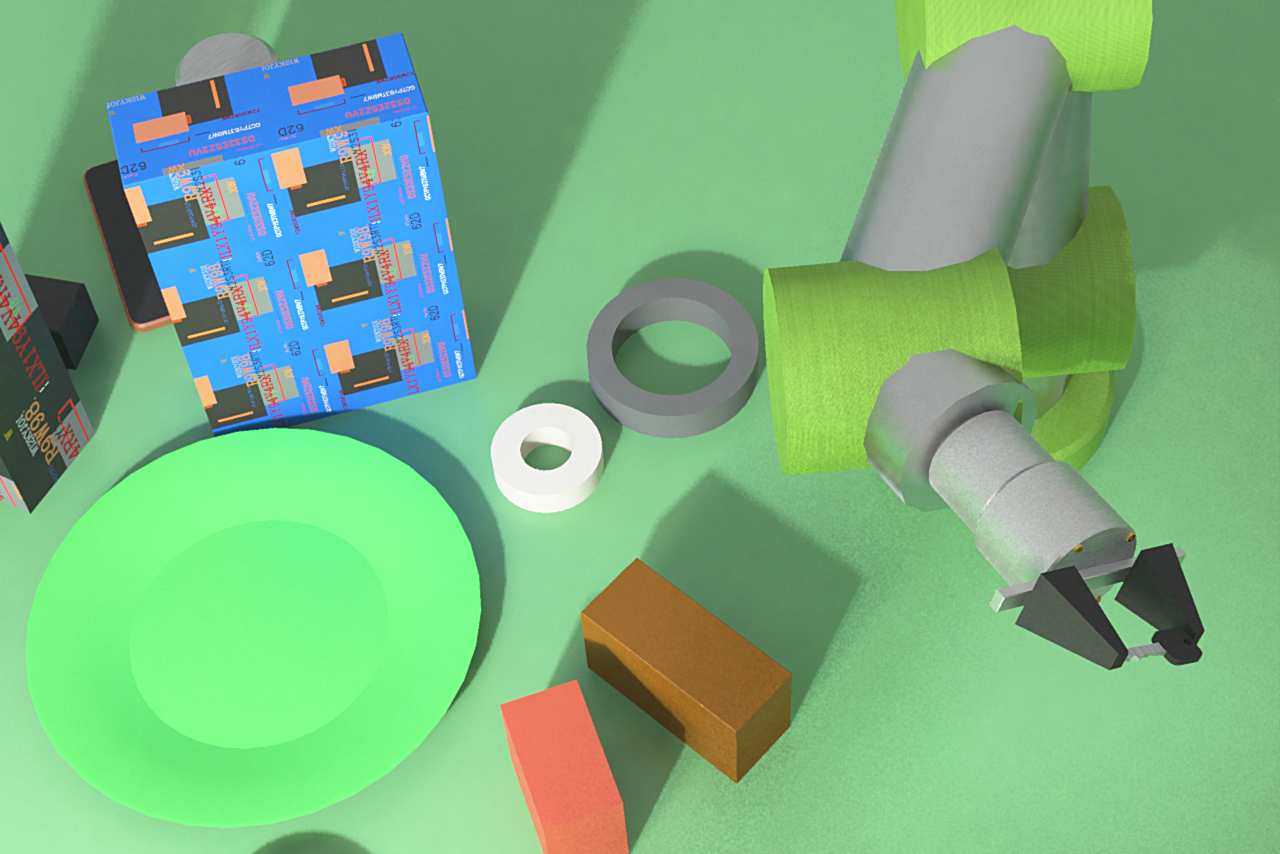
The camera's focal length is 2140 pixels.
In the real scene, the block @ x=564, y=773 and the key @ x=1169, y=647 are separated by thirty-three centimetres, point to point.
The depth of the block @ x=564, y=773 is one hundred twelve centimetres.
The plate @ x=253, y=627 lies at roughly one hundred twenty-six centimetres from the camera.
